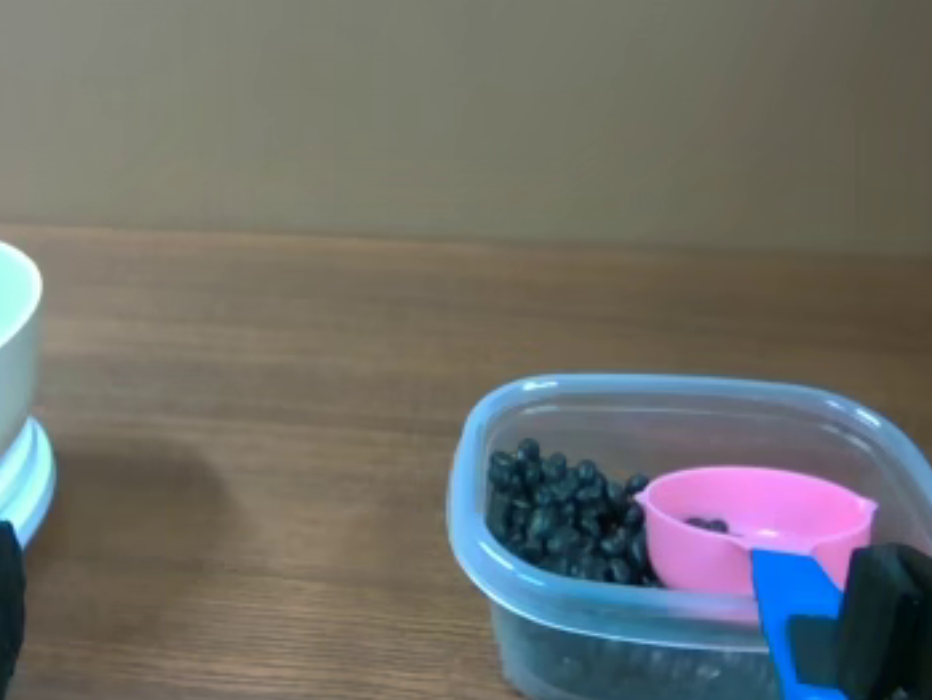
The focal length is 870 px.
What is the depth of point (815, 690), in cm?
18.6
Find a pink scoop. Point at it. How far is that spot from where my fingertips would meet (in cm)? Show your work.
Where the fingertips would meet: pixel (443, 583), depth ≈ 9.5 cm
Pink scoop: pixel (789, 511), depth ≈ 31.8 cm
Forward = object depth − fingertip depth = 31.8 − 9.5 = 22.3 cm
Right of the fingertips ≈ 12.7 cm
Down from the fingertips ≈ 5.6 cm
Straight-line distance = √(forward² + right² + down²) = √(22.3² + 12.7² + 5.6²) = 26.3 cm
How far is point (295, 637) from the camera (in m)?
0.315
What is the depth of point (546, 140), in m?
0.607
